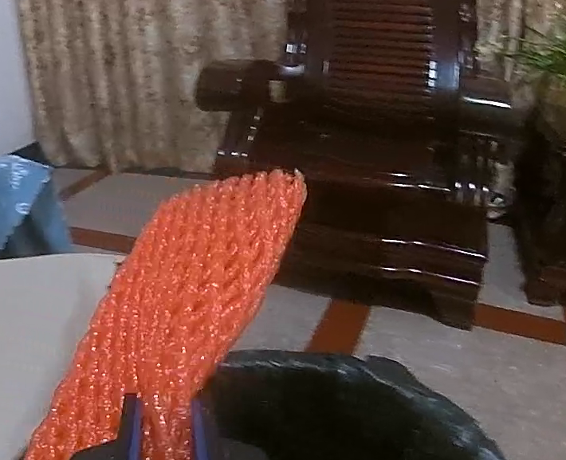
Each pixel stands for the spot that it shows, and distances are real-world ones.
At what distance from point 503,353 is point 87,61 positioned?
2.24 meters

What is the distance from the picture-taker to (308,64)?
5.648 feet

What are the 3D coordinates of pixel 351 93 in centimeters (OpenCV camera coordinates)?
(25.7, -48.2, 169.8)

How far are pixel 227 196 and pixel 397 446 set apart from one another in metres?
0.25

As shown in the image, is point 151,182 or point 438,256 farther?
point 151,182

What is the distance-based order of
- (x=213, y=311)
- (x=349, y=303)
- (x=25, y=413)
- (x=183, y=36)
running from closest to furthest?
1. (x=213, y=311)
2. (x=25, y=413)
3. (x=349, y=303)
4. (x=183, y=36)

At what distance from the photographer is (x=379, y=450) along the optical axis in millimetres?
333

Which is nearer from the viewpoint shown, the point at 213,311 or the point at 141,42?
the point at 213,311

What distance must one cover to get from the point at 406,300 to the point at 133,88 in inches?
65.10

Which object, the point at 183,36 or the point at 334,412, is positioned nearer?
the point at 334,412

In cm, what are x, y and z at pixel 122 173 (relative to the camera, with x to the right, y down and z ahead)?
(-81.6, -30.2, 242.3)

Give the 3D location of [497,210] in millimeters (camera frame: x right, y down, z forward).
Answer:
(864, -95, 1824)

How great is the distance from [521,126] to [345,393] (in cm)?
165.8

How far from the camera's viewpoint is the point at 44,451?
116mm

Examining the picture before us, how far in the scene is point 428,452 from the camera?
30.7 centimetres

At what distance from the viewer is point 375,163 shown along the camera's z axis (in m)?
1.35

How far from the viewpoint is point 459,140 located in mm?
1187

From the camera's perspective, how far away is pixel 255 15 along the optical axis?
1964 millimetres

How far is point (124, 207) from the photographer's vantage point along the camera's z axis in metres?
2.01

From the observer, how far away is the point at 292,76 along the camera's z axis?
5.660 feet

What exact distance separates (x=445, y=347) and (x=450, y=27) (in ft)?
3.49

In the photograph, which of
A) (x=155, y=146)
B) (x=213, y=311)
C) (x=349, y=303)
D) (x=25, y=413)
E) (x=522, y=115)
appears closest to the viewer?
(x=213, y=311)

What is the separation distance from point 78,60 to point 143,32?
42.3 cm
